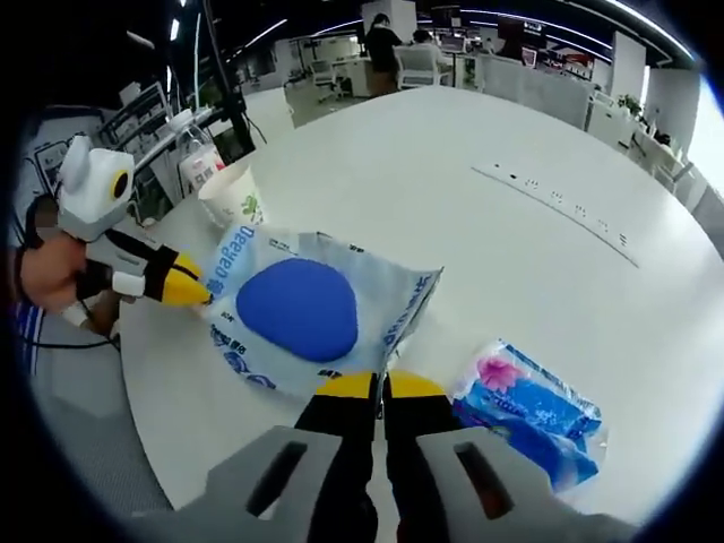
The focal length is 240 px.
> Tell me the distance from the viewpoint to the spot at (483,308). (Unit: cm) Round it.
Measured from the camera, the spot at (483,308) is 18 centimetres away.
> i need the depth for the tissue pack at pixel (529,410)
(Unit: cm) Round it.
The picture puts the tissue pack at pixel (529,410) at a depth of 11 centimetres.
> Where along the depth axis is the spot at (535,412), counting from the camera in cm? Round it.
In this image, the depth of the spot at (535,412) is roughly 10 centimetres.
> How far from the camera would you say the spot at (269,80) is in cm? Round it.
The distance from the camera to the spot at (269,80) is 202 centimetres.
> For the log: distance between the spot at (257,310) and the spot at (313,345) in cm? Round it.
distance from the spot at (257,310) to the spot at (313,345) is roughly 6 centimetres
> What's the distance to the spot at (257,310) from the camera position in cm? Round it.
From the viewpoint of this photo, the spot at (257,310) is 18 centimetres away.
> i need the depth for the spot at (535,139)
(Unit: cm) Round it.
The estimated depth of the spot at (535,139) from the camera is 39 centimetres.
